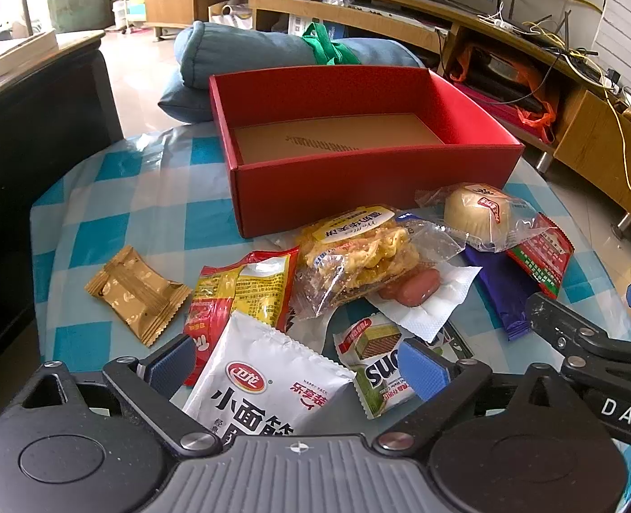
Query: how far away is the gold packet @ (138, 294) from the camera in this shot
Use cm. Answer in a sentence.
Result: Measured from the camera, the gold packet @ (138, 294) is 21.2 centimeters away.
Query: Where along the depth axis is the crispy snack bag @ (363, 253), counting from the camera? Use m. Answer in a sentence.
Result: In this image, the depth of the crispy snack bag @ (363, 253) is roughly 0.200 meters.
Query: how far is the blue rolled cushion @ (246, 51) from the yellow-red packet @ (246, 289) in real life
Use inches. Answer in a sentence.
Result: The Euclidean distance from the yellow-red packet @ (246, 289) to the blue rolled cushion @ (246, 51) measures 11.8 inches.
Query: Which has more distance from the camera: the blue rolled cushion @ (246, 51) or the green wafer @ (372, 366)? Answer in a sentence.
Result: Between the blue rolled cushion @ (246, 51) and the green wafer @ (372, 366), the one that lies farther from the camera is the blue rolled cushion.
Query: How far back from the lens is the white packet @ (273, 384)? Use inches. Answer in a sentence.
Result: The white packet @ (273, 384) has a depth from the camera of 6.2 inches.
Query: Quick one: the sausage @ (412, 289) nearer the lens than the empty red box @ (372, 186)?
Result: Yes
